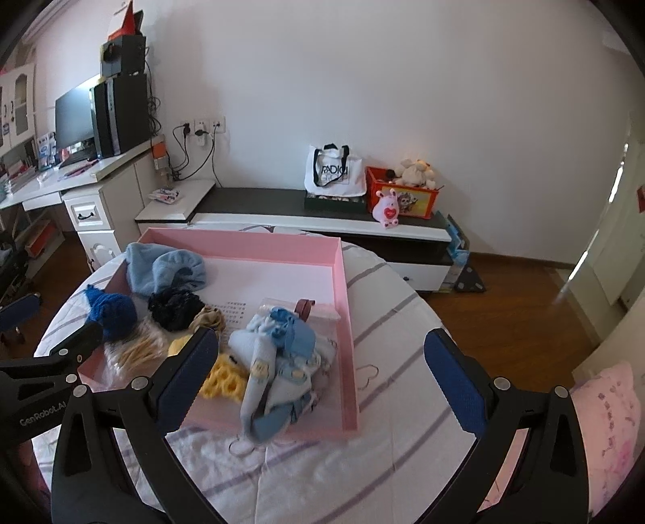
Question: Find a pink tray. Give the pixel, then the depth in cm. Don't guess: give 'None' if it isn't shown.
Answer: (242, 246), 33.7 centimeters

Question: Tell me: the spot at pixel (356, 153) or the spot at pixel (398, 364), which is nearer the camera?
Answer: The spot at pixel (398, 364).

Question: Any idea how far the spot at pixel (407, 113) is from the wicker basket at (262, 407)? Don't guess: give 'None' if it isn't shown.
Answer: None

